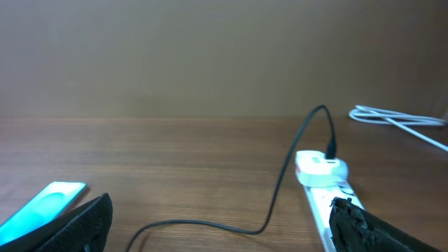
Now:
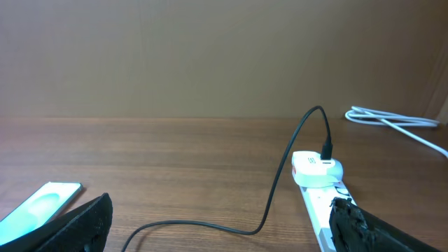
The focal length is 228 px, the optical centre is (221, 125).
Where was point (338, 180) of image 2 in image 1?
[343, 179]
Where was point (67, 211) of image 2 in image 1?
[70, 210]
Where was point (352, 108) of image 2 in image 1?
[356, 107]
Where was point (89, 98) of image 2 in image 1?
[94, 98]
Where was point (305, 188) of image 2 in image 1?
[309, 188]
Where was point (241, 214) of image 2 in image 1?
[245, 214]
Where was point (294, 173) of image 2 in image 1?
[298, 173]
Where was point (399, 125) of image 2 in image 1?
[404, 124]
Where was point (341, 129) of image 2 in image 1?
[346, 129]
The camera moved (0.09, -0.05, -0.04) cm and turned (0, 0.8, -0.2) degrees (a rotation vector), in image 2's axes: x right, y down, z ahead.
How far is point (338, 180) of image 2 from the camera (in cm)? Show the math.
In image 1: (343, 179)
Lens distortion: small
Without the rotation = (343, 179) rotated by (0, -0.8, 0.2) degrees = (339, 179)
Disparity in x = 339 - 338 = 1 px, too small to triangulate
Depth ≈ 33.4 cm
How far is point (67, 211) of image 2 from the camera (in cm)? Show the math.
In image 1: (70, 210)
Lens distortion: small
Without the rotation = (70, 210) rotated by (0, -0.8, 0.2) degrees = (65, 210)
Disparity in x = 65 - 67 = -2 px, too small to triangulate
Depth ≈ 33.8 cm
